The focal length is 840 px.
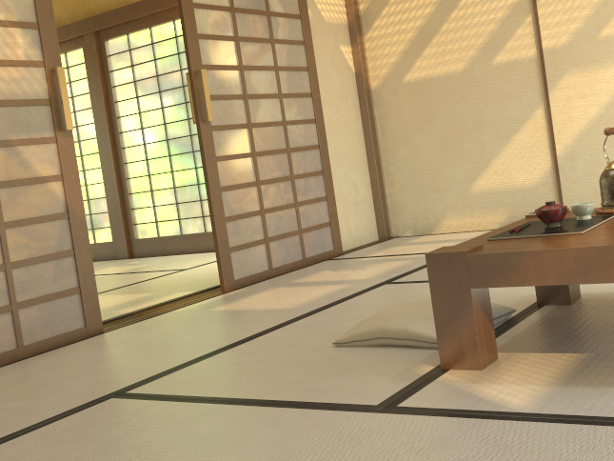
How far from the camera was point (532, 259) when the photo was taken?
2.33m

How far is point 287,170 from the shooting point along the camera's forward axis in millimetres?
5519

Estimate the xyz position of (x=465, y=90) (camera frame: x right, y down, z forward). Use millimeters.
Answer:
(1157, -1022, 6158)

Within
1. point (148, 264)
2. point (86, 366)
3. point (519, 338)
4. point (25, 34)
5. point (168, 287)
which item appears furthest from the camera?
point (148, 264)

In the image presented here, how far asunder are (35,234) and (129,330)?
0.63m

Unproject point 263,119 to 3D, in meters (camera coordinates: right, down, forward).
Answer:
(-0.28, -0.70, 5.34)

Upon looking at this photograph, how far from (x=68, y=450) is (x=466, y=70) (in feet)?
15.1

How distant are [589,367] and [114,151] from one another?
6.53 meters

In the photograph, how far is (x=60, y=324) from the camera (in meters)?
3.93

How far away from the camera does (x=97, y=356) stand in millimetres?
3503

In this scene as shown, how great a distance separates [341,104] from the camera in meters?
6.32

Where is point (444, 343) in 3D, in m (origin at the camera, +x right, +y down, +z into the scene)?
(0.41, 0.33, 2.51)

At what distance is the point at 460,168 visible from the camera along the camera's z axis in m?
6.27

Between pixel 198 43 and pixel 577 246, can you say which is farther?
pixel 198 43

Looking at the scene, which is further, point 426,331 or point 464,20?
point 464,20

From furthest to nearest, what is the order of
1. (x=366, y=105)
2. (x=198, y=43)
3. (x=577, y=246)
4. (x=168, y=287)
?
(x=366, y=105), (x=168, y=287), (x=198, y=43), (x=577, y=246)

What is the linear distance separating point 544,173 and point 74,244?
340cm

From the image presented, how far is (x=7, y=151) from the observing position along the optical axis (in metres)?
3.75

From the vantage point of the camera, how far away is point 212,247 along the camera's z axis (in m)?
7.67

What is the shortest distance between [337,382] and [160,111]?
569 centimetres

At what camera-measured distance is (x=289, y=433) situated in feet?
7.01

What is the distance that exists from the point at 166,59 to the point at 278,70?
2523mm

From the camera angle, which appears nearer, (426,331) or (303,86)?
(426,331)
